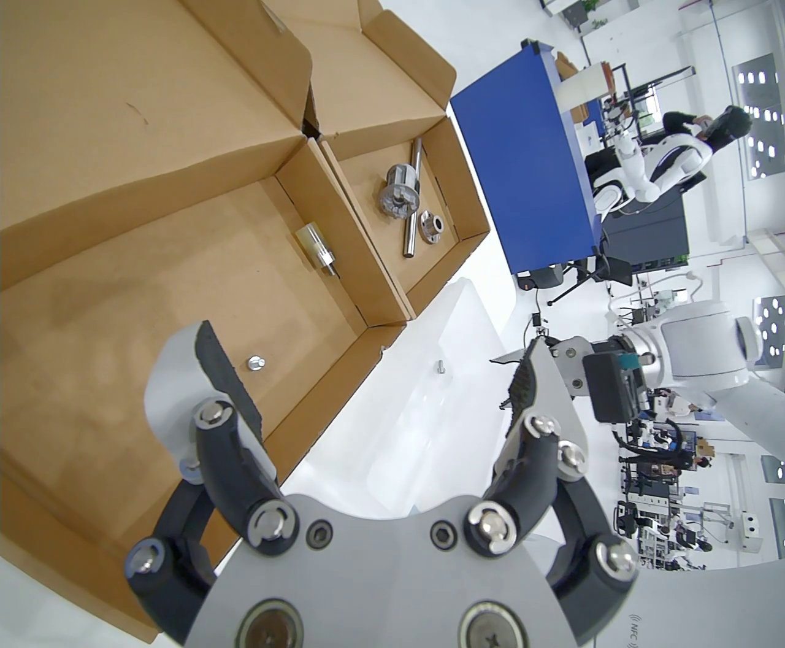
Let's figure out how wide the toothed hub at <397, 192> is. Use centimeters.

Something like 5.3 centimeters.

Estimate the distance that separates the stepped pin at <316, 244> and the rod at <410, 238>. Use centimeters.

I get 18.6 centimeters.

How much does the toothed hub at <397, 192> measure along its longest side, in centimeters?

My estimate is 7.6 centimeters.

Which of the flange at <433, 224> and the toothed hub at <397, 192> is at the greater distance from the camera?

The flange is the more distant one.

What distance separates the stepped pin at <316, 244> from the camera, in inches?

The stepped pin at <316, 244> sits about 12.2 inches away.

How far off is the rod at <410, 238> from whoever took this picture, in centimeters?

Somewhere near 44.8 centimeters.

